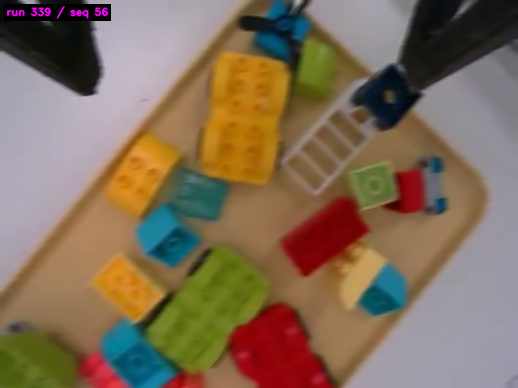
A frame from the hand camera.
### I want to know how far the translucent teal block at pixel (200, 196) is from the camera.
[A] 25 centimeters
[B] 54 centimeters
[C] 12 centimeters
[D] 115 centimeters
A

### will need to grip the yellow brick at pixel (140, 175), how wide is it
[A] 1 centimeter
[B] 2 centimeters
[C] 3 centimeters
C

